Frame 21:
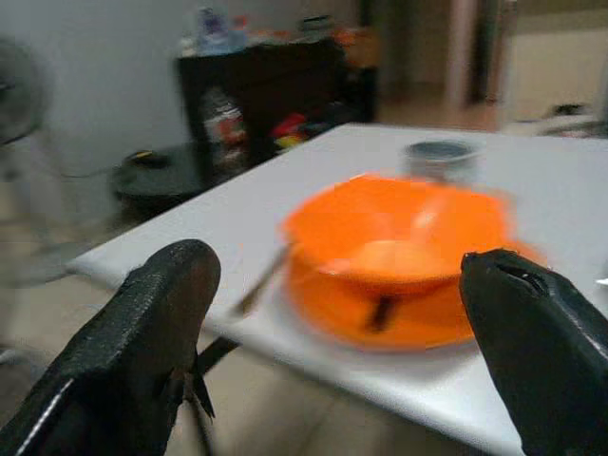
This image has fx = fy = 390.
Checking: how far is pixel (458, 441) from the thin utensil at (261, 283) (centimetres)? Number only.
22.4

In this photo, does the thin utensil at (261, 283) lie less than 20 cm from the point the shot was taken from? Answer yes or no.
No.

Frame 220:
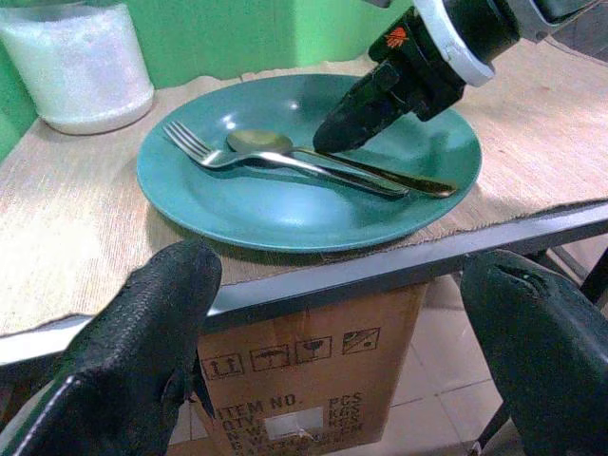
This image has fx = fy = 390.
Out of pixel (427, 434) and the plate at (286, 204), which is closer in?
plate at (286, 204)

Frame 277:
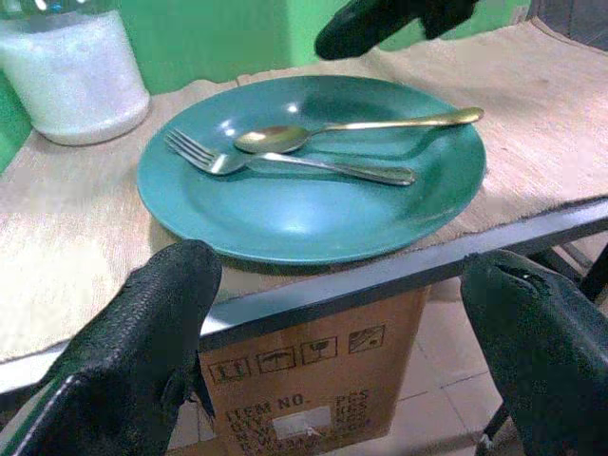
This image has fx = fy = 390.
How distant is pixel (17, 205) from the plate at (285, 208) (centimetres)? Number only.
20.1

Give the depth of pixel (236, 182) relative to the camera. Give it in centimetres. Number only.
28.1

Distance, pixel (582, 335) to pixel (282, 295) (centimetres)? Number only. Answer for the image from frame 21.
32.9

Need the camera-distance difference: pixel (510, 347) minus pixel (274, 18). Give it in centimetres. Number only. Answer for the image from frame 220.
-34.8

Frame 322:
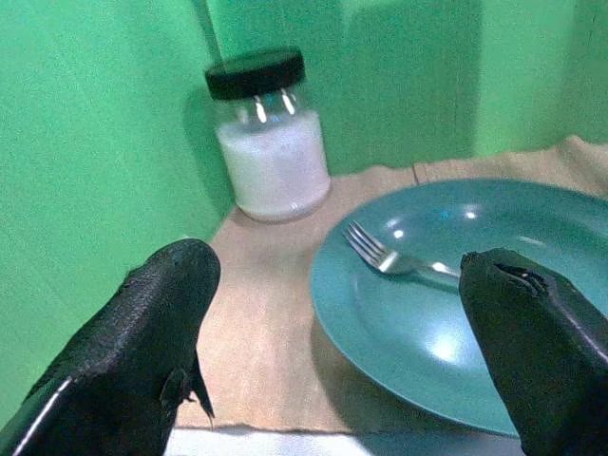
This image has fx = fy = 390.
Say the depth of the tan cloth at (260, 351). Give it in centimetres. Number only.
26.3

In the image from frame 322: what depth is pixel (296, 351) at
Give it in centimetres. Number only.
25.6

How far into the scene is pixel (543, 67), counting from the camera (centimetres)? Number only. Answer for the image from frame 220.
42.7

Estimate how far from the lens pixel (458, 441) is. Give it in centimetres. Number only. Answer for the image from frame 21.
25.4

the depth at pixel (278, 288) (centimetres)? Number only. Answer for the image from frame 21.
39.3

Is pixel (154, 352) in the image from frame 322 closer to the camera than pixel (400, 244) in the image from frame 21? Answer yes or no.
Yes.

